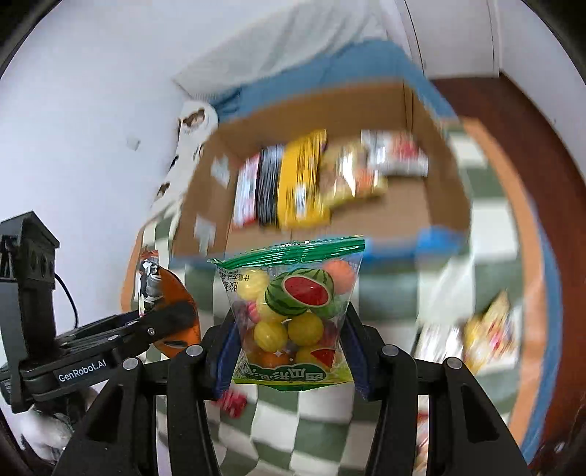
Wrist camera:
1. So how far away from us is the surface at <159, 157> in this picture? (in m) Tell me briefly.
1.260 m from the camera.
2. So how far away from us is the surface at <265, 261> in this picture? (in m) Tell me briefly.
0.092 m from the camera.
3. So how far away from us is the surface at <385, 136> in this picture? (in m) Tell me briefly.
0.297 m from the camera.
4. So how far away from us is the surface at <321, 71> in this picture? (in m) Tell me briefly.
0.933 m from the camera.
